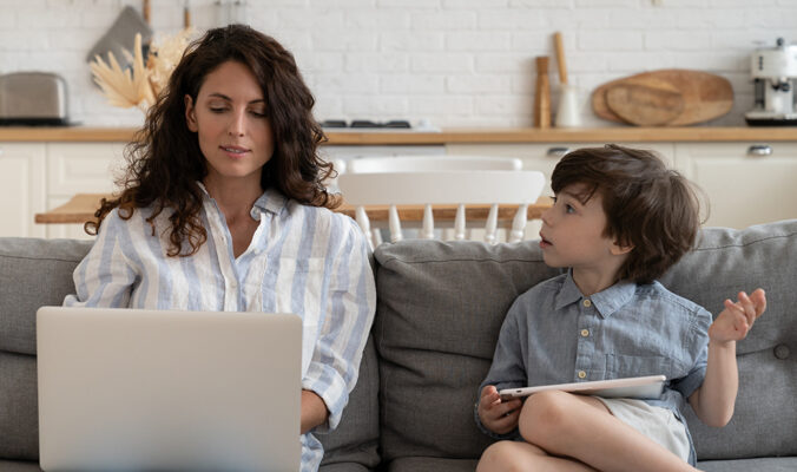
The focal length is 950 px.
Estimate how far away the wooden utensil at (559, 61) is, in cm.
446.9
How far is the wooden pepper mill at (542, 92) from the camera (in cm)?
444.9
